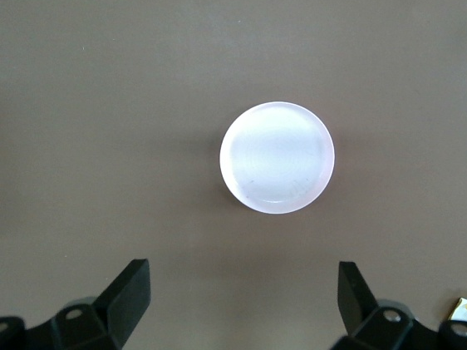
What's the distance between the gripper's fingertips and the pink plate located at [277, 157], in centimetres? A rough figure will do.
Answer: roughly 38 centimetres
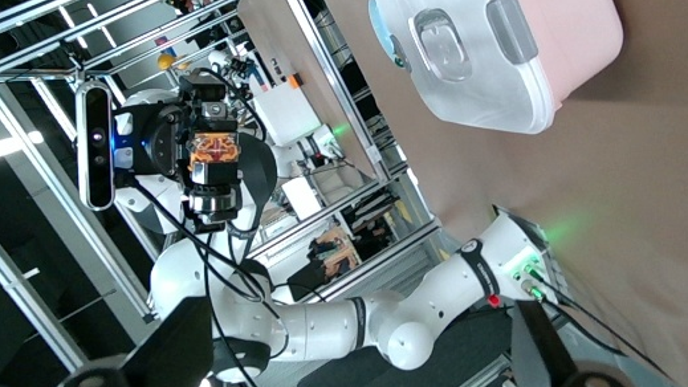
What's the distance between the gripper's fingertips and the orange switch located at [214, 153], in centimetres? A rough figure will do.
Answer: roughly 35 centimetres
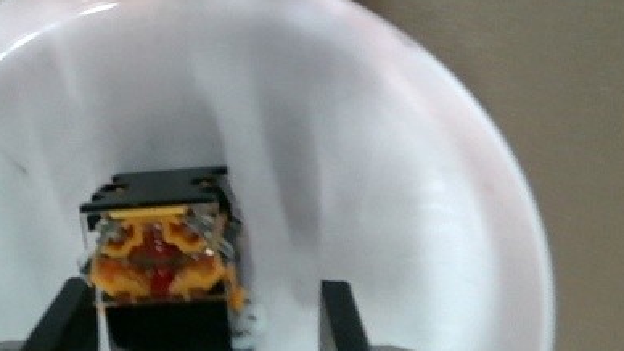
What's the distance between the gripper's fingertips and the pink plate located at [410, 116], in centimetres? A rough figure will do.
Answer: roughly 7 centimetres
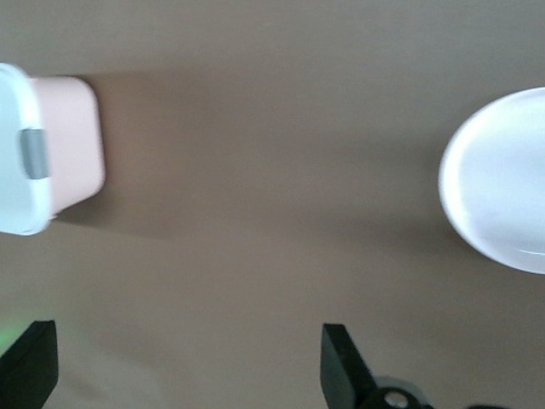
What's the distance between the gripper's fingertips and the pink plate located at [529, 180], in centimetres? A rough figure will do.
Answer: roughly 43 centimetres
